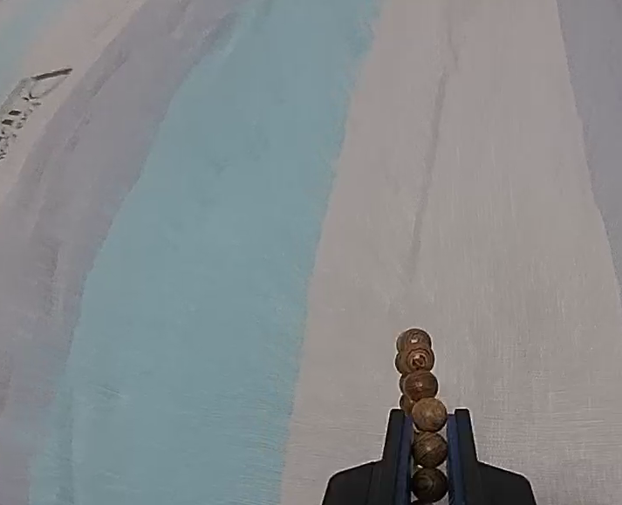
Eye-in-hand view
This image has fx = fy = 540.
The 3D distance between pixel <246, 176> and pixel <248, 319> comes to ten centimetres.
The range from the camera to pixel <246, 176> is thirty-four centimetres.
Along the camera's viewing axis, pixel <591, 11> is thirty-seven centimetres out.
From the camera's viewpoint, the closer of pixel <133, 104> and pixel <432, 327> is pixel <432, 327>.
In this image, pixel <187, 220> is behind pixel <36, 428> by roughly six centimetres.
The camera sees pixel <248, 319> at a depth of twenty-seven centimetres.
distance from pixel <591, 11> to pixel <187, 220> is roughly thirty-five centimetres
